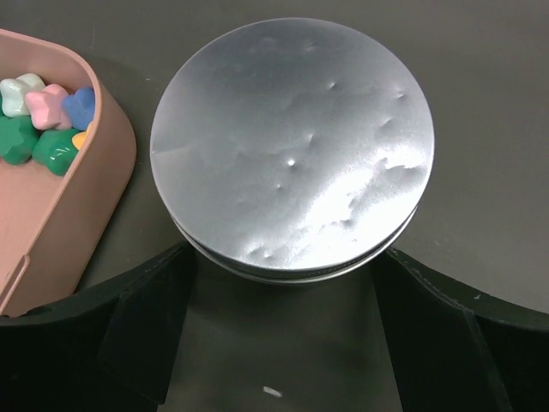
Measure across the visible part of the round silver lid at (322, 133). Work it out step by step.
Physical size ≈ 7.9 cm
Edges: (169, 211), (418, 86)
Apparent size = √((418 - 169)² + (211 - 86)²) = 279 px
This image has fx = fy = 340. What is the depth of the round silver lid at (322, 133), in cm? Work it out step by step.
Distance from the camera = focal length × physical size / apparent size = 340 × 7.9 / 279 = 9.6 cm
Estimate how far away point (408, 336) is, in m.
0.105
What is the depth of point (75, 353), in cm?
6.6
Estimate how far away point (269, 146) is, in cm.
9.2
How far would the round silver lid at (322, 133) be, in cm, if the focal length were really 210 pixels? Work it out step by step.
Distance from the camera = focal length × physical size / apparent size = 210 × 7.9 / 279 = 5.9 cm
